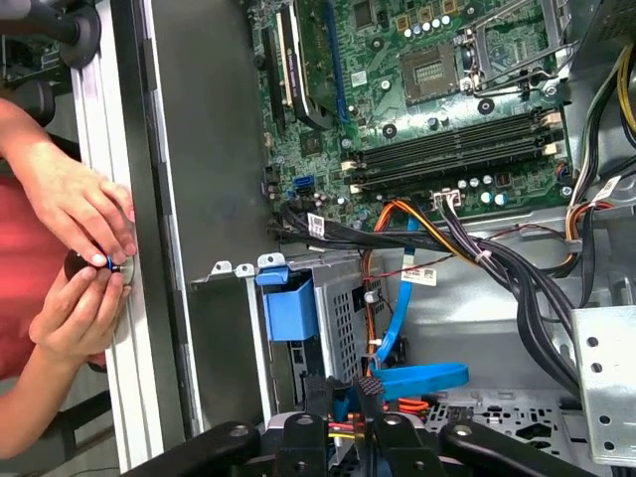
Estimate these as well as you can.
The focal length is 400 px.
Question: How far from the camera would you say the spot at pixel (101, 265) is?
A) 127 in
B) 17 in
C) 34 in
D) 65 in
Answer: B

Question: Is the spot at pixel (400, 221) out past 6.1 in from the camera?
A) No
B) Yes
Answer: B

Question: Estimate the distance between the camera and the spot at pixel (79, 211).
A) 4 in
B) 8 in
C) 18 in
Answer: C

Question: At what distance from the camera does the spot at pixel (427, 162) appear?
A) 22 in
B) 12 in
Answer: B

